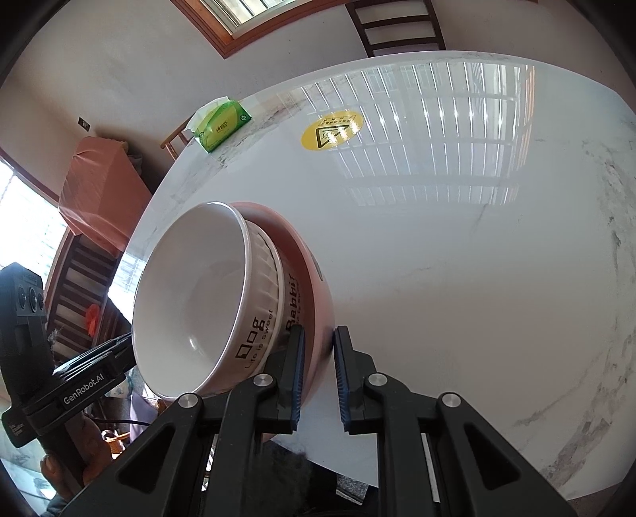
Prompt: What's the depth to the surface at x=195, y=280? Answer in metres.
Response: 0.164 m.

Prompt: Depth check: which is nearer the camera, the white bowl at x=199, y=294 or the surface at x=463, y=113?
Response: The white bowl at x=199, y=294.

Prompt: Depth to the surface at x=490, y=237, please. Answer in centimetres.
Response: 16.5 cm.

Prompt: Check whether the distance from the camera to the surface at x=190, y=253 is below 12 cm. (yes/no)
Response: No.

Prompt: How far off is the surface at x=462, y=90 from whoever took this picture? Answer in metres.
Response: 0.246 m.

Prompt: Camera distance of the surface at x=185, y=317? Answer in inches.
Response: 6.2 in.

